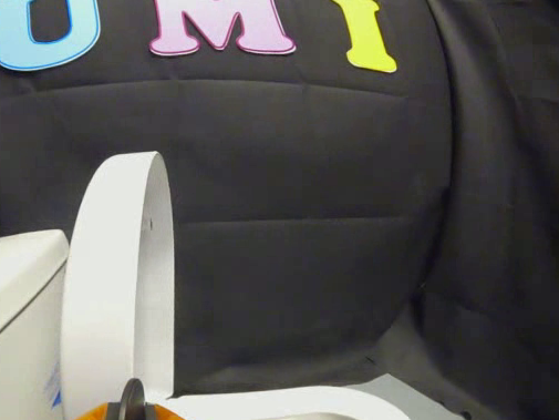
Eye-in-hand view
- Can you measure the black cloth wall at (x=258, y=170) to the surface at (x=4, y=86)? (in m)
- Around 0.620 m, point to point.
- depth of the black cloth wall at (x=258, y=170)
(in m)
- It's roughly 0.831 m from the lens.
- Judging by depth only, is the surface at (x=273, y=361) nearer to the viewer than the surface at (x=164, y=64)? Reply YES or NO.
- NO.
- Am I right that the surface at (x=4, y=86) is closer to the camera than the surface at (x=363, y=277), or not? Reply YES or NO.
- YES.
